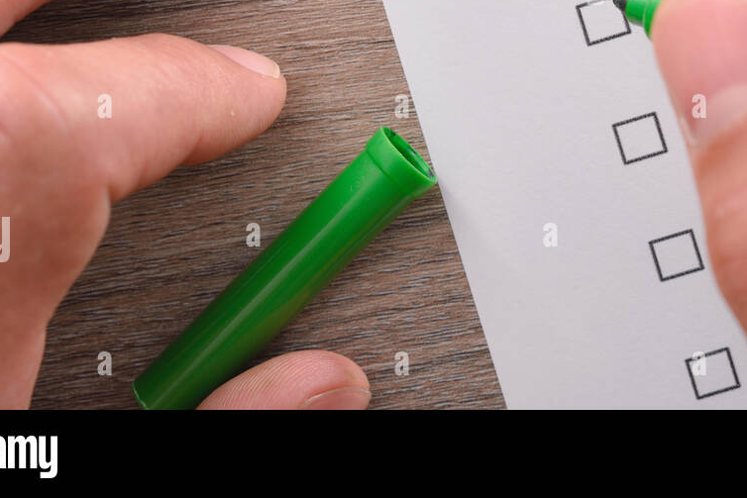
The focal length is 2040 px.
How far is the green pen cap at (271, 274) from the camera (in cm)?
28.8
